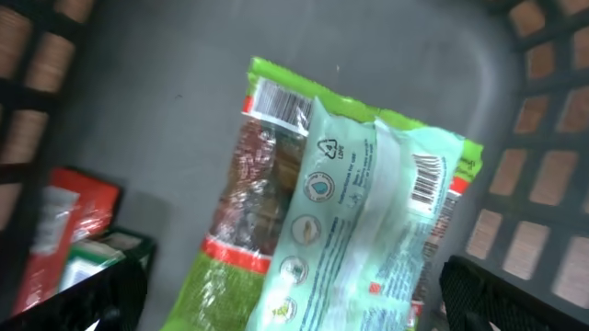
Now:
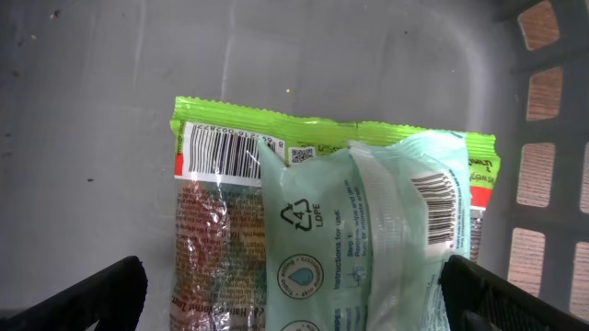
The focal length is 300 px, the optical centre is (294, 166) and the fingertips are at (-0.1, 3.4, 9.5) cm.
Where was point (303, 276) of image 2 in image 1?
[320, 187]
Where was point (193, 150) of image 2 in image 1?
[261, 97]
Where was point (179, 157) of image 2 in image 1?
[247, 99]
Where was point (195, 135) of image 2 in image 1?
[265, 87]
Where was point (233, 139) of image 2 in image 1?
[291, 96]
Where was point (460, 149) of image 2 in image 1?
[456, 147]
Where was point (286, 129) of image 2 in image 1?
[327, 100]
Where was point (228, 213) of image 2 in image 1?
[275, 146]
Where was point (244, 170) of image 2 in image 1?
[294, 120]
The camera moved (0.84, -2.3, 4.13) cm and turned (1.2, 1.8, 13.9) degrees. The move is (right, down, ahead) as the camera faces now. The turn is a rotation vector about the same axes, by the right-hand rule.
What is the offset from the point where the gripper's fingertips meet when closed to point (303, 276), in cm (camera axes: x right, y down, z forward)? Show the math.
In image 1: (320, 187)
Lens distortion: small
Without the rotation = (320, 187) rotated by (-1.2, -1.8, -13.9) degrees = (316, 187)
Shift in y = 187 - 276 = -89 px
Pixels from centre = 187 - 166 = 21 px
Depth = (focal length * move down - pixels from centre * move ahead) / shift = (300 * (-2.3) - 21 * 4.13) / (-89) = (-690 - 86.73) / (-89) = -776.73 / (-89) = 8.7 cm
Right of the camera = (x - centre x) * depth / focal length = (303 - 294) * 8.7 / 300 = 0.3 cm
Down from the camera = (y - centre y) * depth / focal length = (276 - 166) * 8.7 / 300 = 3.2 cm
Offset = (right, down, depth) - fingertips = (0.3, 3.2, 8.7) - (-0.1, 3.4, 9.5) = (0.4, -0.2, -0.8) cm
If I closed now, would that point be between the fingertips? yes
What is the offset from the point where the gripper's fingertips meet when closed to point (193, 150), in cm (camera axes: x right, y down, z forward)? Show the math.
In image 1: (261, 97)
Lens distortion: small
Without the rotation = (261, 97) rotated by (-1.2, -1.8, -13.9) degrees = (237, 114)
Shift in x = 237 - 193 = 44 px
Pixels from centre = 237 - 294 = -57 px
Depth = (focal length * move right - pixels from centre * move ahead) / shift = (300 * 0.84 - (-57) * 4.13) / 44 = (252 - (-235.41)) / 44 = 487.41 / 44 = 11.1 cm
Right of the camera = (x - centre x) * depth / focal length = (193 - 294) * 11.1 / 300 = -3.7 cm
Down from the camera = (y - centre y) * depth / focal length = (150 - 166) * 11.1 / 300 = -0.6 cm
Offset = (right, down, depth) - fingertips = (-3.7, -0.6, 11.1) - (-0.1, 3.4, 9.5) = (-3.6, -4.0, 1.6) cm
If I closed now, would that point be between the fingertips? no
